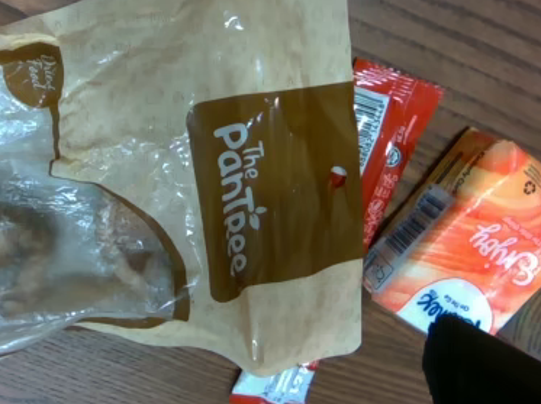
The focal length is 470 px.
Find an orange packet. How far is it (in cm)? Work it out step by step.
Position in the image: (488, 229)
Edge pixels: (414, 195), (533, 293)
Apparent size = √((533 − 414)² + (293 − 195)²) = 154 px
Physical size ≈ 5.5 cm
Depth = focal length × physical size / apparent size = 470 × 5.5 / 154 = 16.8 cm
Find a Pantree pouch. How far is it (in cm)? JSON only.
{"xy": [71, 164], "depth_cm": 16.0}
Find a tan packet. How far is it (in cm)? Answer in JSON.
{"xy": [184, 73], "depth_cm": 15.0}
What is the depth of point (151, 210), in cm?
15.9
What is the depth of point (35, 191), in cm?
16.5
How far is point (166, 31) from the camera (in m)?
0.154
